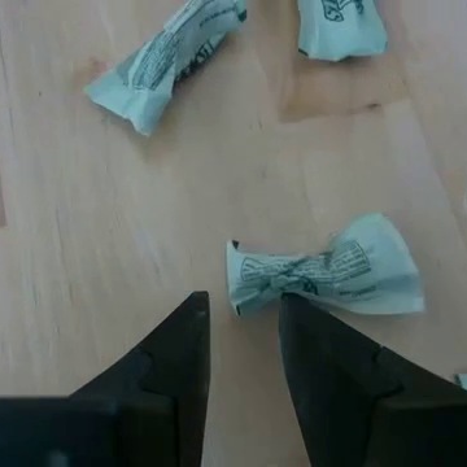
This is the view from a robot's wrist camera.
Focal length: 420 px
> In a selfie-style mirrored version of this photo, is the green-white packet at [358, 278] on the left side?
Yes.
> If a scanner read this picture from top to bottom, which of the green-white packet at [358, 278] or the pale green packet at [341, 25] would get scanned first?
The pale green packet.
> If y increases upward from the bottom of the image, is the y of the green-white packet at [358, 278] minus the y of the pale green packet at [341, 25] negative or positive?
Negative.
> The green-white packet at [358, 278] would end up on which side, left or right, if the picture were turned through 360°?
Right.
